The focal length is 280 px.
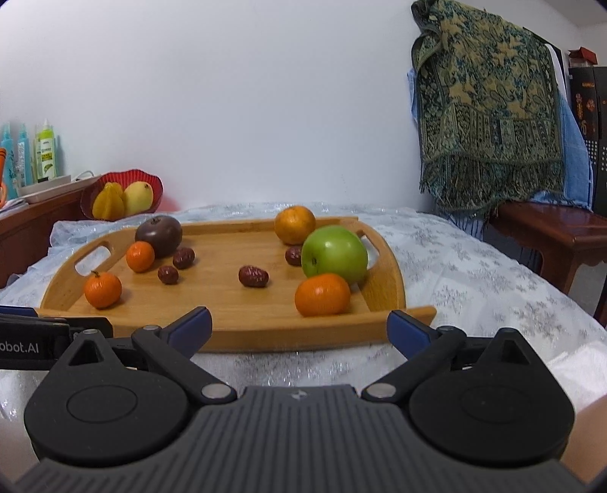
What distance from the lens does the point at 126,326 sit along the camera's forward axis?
0.576 feet

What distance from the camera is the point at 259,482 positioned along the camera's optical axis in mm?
32

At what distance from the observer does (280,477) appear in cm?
3.3

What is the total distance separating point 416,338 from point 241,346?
12.8cm

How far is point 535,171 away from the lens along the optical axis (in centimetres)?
60.7

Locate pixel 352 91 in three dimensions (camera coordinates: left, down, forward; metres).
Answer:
(-0.138, -0.402, 0.670)

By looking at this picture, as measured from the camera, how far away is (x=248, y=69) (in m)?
0.634

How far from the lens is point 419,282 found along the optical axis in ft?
0.910

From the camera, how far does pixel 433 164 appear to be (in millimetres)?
639

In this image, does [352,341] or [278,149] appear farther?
[278,149]

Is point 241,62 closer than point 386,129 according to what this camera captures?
Yes

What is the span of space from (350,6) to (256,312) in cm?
82.1

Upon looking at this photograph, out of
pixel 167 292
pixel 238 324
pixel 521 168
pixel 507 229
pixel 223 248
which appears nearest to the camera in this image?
pixel 238 324

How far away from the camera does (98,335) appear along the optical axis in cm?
7.4

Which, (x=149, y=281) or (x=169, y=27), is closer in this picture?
(x=149, y=281)

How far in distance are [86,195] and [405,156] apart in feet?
2.797

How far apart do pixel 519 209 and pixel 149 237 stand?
753 millimetres

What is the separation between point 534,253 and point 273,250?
0.573m

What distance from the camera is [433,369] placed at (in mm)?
65

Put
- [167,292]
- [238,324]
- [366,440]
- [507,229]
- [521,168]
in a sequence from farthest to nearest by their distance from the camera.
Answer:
1. [521,168]
2. [507,229]
3. [167,292]
4. [238,324]
5. [366,440]

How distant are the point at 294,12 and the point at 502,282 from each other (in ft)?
2.574

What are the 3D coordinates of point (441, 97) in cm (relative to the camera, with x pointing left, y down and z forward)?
(-38.2, -39.4, 62.6)

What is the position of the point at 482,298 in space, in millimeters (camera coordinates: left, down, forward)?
(-188, 58, 244)
